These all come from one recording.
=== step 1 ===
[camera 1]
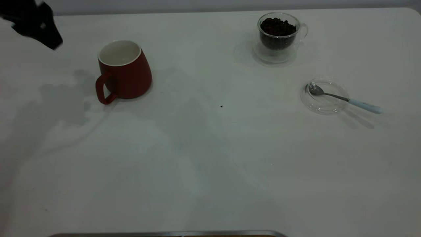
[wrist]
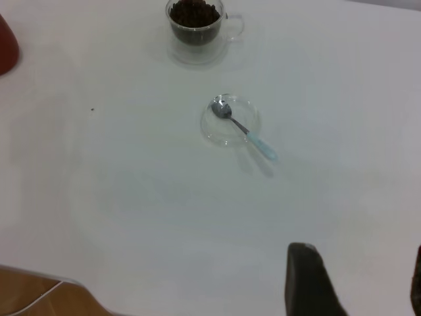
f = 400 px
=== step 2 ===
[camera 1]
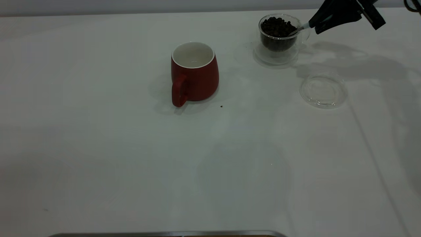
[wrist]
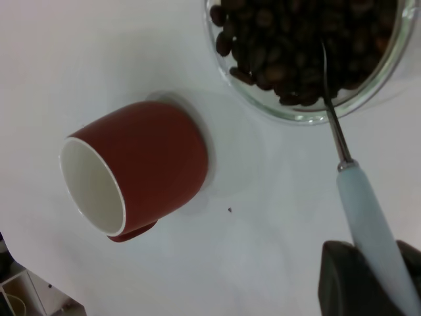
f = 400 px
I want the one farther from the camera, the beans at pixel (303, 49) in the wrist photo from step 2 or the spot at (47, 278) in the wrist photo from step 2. The spot at (47, 278) in the wrist photo from step 2
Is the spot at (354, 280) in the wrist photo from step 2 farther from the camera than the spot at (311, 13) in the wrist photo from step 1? No
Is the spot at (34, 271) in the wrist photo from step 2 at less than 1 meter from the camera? Yes
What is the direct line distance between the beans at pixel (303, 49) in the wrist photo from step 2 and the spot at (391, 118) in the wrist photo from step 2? About 0.084 meters
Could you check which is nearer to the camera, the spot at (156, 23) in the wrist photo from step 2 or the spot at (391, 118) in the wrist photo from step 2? The spot at (391, 118) in the wrist photo from step 2
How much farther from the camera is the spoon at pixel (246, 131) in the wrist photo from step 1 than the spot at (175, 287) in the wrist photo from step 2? 0.109 meters
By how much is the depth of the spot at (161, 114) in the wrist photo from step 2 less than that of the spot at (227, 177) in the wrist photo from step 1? 0.214 meters
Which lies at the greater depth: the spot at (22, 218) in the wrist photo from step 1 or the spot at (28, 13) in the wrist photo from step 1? The spot at (28, 13) in the wrist photo from step 1
